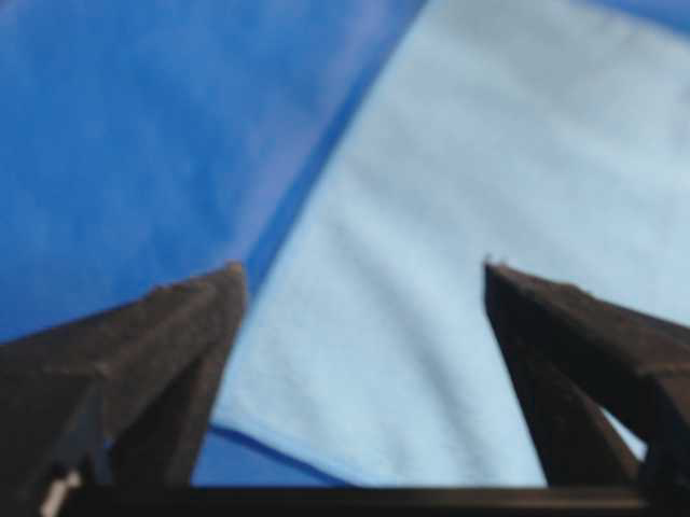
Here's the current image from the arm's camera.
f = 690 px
[request] From where this photo was taken, how far away is pixel (518, 319)?
[reply] 0.131 m.
[request] Compute the depth of the towel @ (465, 215) in camera coordinates.
[reply] 0.290 m.
[request] How far away from the viewer does pixel (597, 372) sit?
[reply] 0.097 m.
[request] Depth-wise, pixel (258, 461) or pixel (500, 77): which comes first?
[reply] Pixel (258, 461).
[request] If I'm looking through this camera, how far away is pixel (336, 50)?
[reply] 0.333 m.
